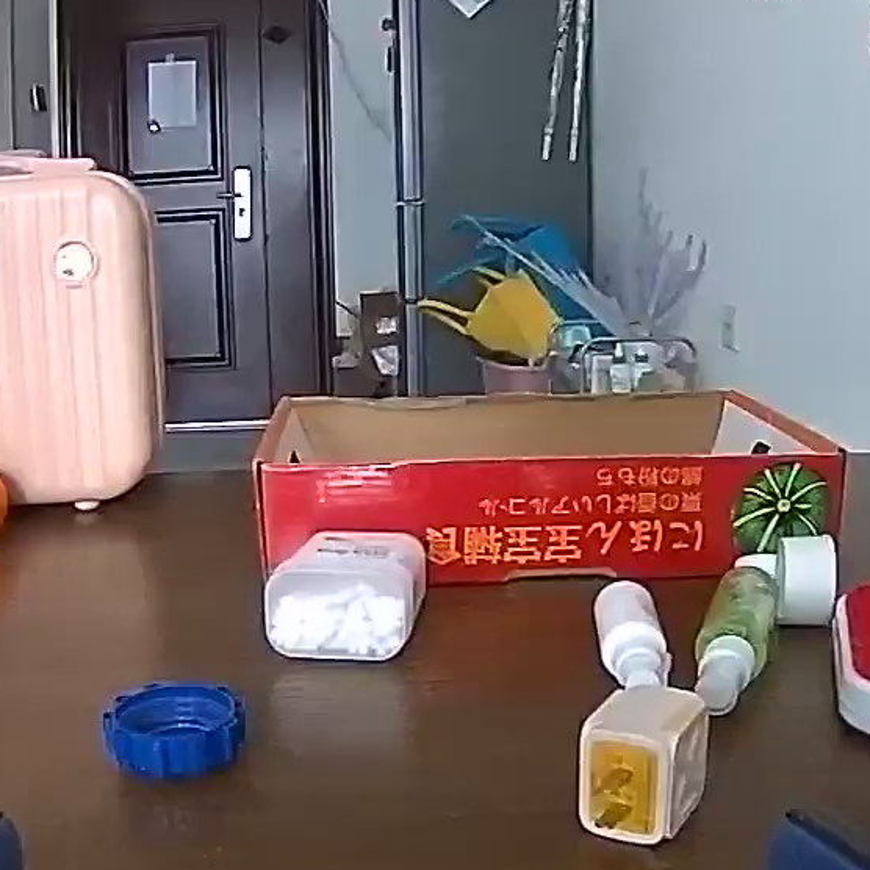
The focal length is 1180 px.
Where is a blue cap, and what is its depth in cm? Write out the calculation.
Position in the image: (174, 728)
Edges: (100, 732), (246, 732)
Apparent size = 246 - 100 = 146 px
True size ≈ 5.4 cm
Depth = focal length * true size / apparent size = 1180 * 5.4 / 146 = 43.6 cm
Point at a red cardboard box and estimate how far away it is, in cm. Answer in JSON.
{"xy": [543, 507], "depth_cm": 61.8}
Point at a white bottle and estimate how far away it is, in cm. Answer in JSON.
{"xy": [628, 626], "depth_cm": 49.7}
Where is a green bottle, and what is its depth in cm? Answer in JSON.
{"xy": [734, 629], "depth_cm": 48.5}
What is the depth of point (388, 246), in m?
4.93
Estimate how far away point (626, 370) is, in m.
2.23
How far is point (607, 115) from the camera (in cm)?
300.6
